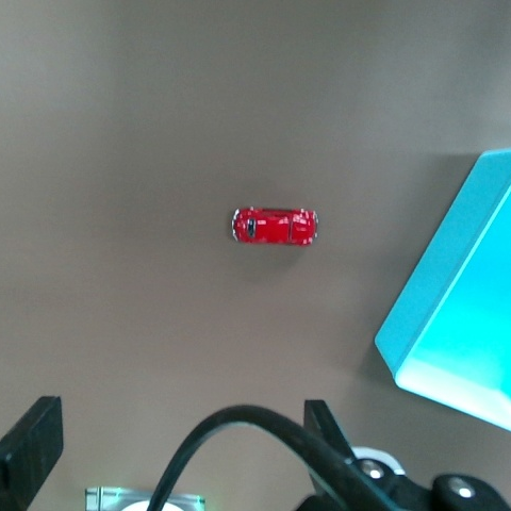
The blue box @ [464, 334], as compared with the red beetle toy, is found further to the right in the image.
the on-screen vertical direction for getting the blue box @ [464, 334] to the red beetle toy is up
